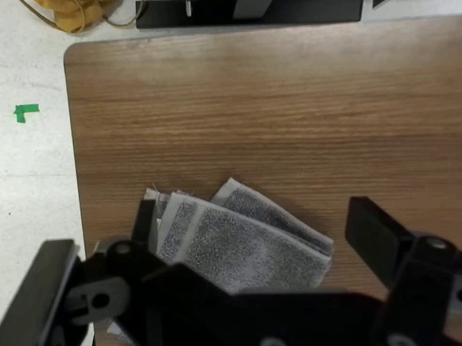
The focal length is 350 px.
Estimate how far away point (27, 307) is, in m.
0.087
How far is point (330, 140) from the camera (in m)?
0.356
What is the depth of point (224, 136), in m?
0.358
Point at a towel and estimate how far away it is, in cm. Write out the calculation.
Pixel: (241, 240)
Edge pixels: (146, 194), (322, 279)
Size in pixels = sqrt((322 - 146)**2 + (279 - 194)**2) = 195 px
Real size ~ 20.8 cm
Distance from the camera = focal length * real size / size in pixels = 350 * 20.8 / 195 = 37.3 cm
